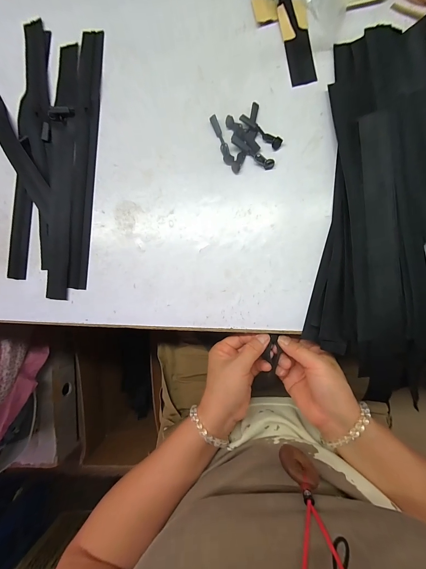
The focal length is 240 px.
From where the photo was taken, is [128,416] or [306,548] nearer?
[306,548]

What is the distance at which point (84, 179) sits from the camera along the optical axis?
0.337m

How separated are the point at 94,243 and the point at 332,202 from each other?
318mm

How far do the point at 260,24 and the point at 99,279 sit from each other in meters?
0.390

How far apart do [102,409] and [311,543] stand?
0.839 metres

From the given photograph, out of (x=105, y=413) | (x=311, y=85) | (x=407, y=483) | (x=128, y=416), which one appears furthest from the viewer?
(x=128, y=416)

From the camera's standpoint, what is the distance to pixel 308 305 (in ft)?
0.989

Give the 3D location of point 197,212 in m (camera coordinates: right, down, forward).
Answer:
(-0.020, -0.095, 0.321)

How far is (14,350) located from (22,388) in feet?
0.306

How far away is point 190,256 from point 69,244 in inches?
6.75

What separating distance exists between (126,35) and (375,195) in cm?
39.2

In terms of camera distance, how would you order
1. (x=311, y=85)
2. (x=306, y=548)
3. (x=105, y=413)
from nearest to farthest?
(x=306, y=548)
(x=311, y=85)
(x=105, y=413)

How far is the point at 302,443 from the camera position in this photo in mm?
275

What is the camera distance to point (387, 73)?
0.269 meters

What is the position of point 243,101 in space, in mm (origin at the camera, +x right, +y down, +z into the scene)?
(39, -235, 311)

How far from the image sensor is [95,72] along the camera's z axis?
0.333m

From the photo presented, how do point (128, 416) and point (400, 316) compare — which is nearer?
point (400, 316)

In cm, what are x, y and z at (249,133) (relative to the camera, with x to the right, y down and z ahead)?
(4.5, -18.8, 30.2)

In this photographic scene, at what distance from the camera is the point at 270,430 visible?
11.91 inches

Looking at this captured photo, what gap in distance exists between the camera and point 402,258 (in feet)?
0.894

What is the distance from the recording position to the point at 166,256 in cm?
32.4

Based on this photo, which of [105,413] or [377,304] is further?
[105,413]

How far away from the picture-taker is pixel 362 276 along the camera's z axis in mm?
282
